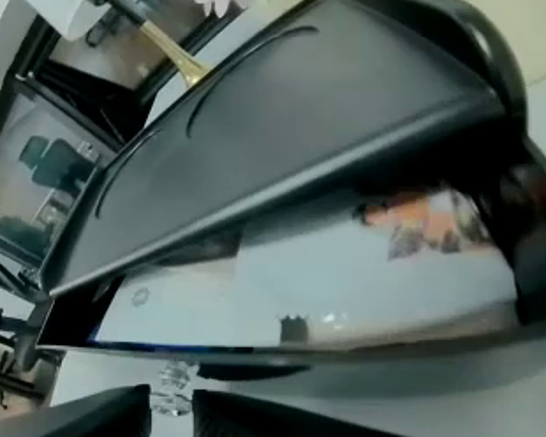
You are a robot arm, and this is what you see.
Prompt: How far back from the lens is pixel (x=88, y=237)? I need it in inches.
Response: 5.6in

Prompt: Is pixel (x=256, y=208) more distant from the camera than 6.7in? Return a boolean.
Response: false

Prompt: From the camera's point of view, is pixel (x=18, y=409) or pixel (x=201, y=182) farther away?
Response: pixel (x=18, y=409)

